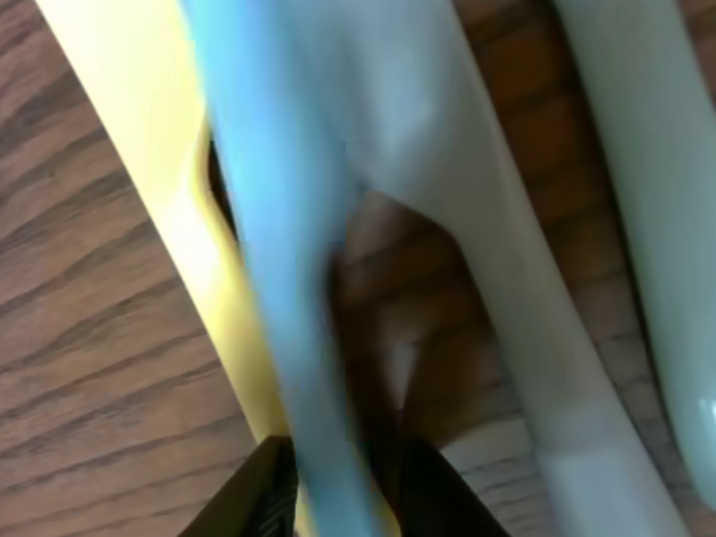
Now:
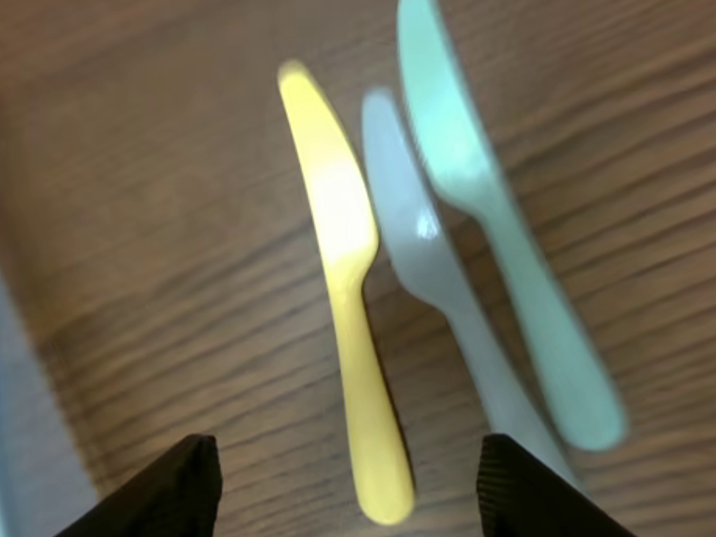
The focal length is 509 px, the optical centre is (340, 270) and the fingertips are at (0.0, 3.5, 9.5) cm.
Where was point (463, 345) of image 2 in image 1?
[496, 312]
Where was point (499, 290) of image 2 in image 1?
[595, 181]
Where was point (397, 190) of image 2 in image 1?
out of view
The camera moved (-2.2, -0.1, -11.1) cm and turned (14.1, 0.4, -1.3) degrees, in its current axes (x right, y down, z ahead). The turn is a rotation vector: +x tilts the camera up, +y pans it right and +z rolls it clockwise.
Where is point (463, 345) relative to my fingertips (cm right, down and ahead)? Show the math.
In image 1: (496, 312)
Lens distortion: small
Corrected for the turn = (496, 312) rotated by (-14.1, -0.4, 1.3) degrees = (498, 447)
Parallax in y = 447 - 345 = 102 px
Pixels from centre = 447 - 270 = 177 px
Depth = (focal length × move down - pixels from centre × move ahead) / parallax = (509 × (-0.1) - 177 × (-11.1)) / 102 = (-50.9 - (-1964.7)) / 102 = 1913.8 / 102 = 18.8 cm
Right of the camera = (x - centre x) × depth / focal length = (463 - 340) × 18.8 / 509 = 4.5 cm
Down from the camera = (y - centre y) × depth / focal length = (345 - 270) × 18.8 / 509 = 2.8 cm
From the fingertips = (right, down, depth) - fingertips = (4.5, 2.8, 18.8) - (0.0, 3.5, 9.5) = (4.5, -0.7, 9.3) cm
Between the fingers? no
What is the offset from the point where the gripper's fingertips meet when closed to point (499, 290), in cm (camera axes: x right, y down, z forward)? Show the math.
In image 1: (595, 181)
Lens distortion: small
Corrected for the turn = (595, 181) rotated by (-14.1, -0.4, 1.3) degrees = (588, 313)
Parallax in x = 588 - 499 = 89 px
Pixels from centre = 588 - 340 = 248 px
Depth = (focal length × move right - pixels from centre × move ahead) / parallax = (509 × (-2.2) - 248 × (-11.1)) / 89 = (-1119.8 - (-2752.8)) / 89 = 1633 / 89 = 18.3 cm
Right of the camera = (x - centre x) × depth / focal length = (499 - 340) × 18.3 / 509 = 5.7 cm
Down from the camera = (y - centre y) × depth / focal length = (290 - 270) × 18.3 / 509 = 0.7 cm
From the fingertips = (right, down, depth) - fingertips = (5.7, 0.7, 18.3) - (0.0, 3.5, 9.5) = (5.7, -2.8, 8.8) cm
Between the fingers? no
